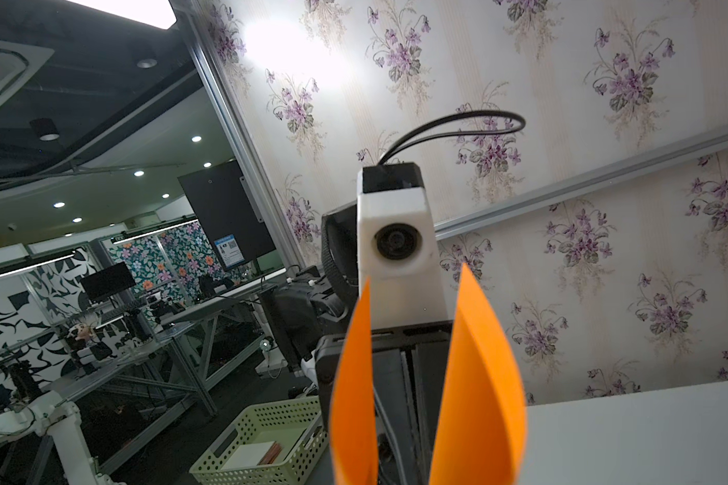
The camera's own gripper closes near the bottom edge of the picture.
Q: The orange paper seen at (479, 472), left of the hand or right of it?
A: right
